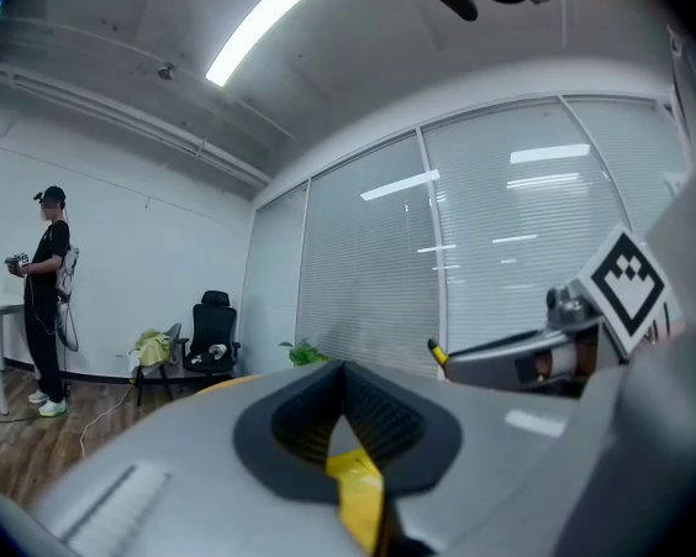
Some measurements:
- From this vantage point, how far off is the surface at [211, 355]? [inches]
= 62.2
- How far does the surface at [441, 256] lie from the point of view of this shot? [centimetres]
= 93.7
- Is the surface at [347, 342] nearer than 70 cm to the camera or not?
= No.
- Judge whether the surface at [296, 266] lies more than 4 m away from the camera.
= No.
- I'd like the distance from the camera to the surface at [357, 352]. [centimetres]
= 113.8
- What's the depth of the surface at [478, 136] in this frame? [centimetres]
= 86.1
